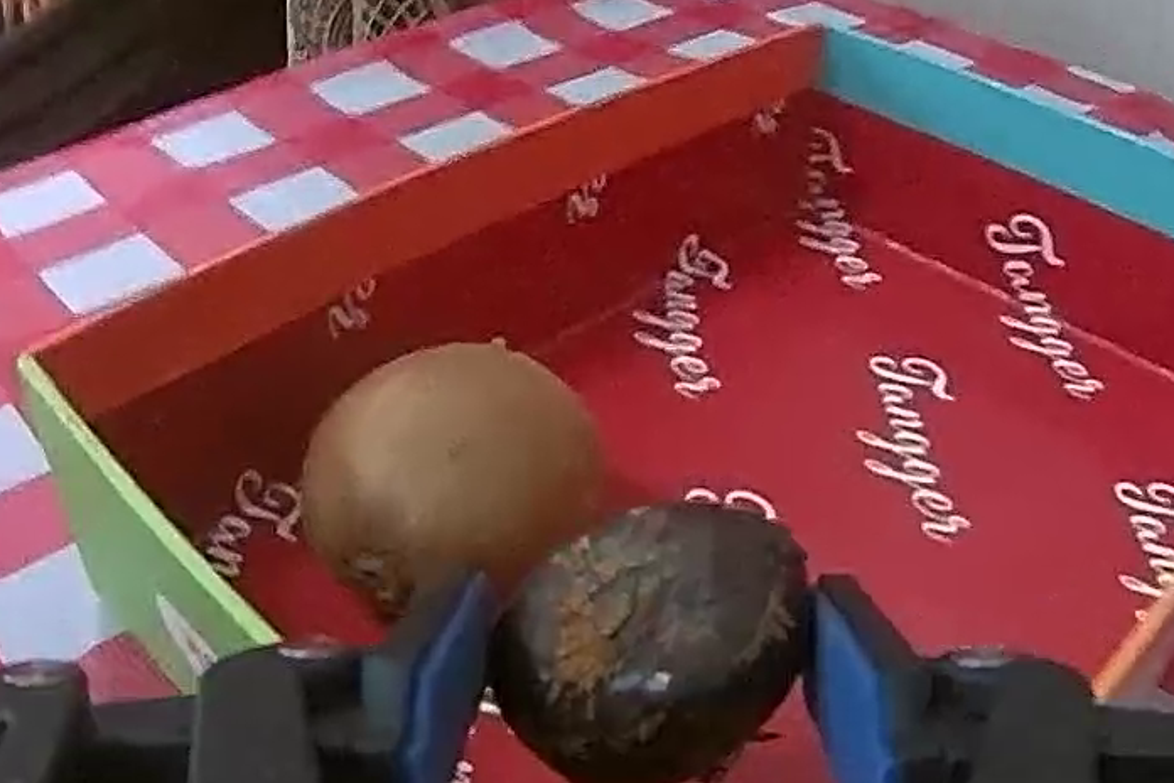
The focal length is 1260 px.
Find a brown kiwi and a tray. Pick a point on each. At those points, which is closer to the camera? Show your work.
Brown kiwi: at (456, 458), depth ≈ 20.9 cm
Tray: at (1009, 351), depth ≈ 30.8 cm
Comparison: 20.9 < 30.8
Closer: brown kiwi
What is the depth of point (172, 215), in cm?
35.3
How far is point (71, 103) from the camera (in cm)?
69.5
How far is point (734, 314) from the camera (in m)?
0.319
